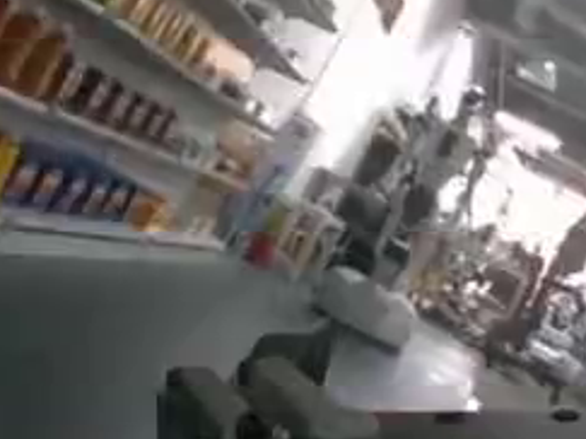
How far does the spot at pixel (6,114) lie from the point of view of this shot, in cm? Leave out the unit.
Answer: 238.5
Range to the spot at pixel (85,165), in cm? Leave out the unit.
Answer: 283.0
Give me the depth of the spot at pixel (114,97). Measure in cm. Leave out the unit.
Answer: 287.9
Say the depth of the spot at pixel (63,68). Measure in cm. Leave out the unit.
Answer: 248.7
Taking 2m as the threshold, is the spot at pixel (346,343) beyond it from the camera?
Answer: Yes.
